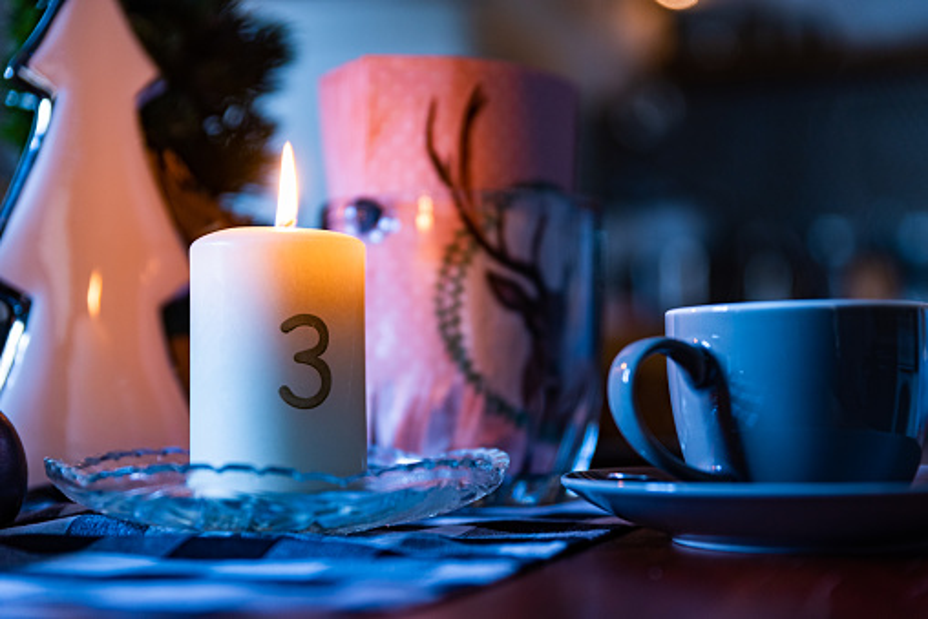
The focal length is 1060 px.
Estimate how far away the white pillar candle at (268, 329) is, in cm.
47.6
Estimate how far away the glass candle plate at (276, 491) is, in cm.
43.2
